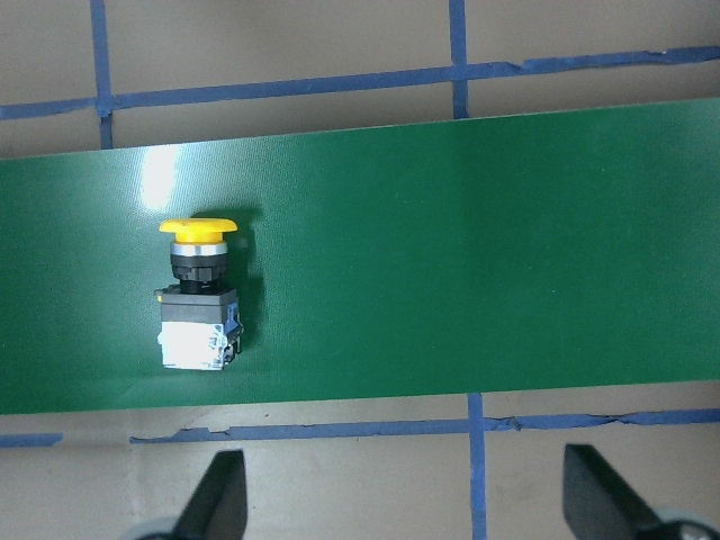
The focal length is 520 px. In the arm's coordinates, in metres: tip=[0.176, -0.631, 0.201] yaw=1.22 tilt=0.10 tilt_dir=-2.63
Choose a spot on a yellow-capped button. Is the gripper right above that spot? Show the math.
Yellow-capped button: pixel (194, 230)
Going straight down, the gripper lands at: (403, 368)
Error right in the image ≈ -0.109 m
Error up in the image ≈ 0.078 m
Image right, in the arm's axes = (cos(yaw), sin(yaw)) = (cos(1.22), sin(1.22)) = (0.344, 0.939)
Image up, in the arm's axes = (-sin(yaw), cos(yaw)) = (-0.939, 0.344)
Move = error right · image right + error up · image up = -0.109 · (0.344, 0.939) + 0.078 · (-0.939, 0.344) = (-0.111, -0.076) m
New position = tip + move = (0.176, -0.631) + (-0.111, -0.076) = (0.065, -0.707) m
Length of the move = √((-0.111)² + (-0.076)²) = 0.135 m
Lined up (within 0.02 m)? 0.135 ≥ 0.02, so no
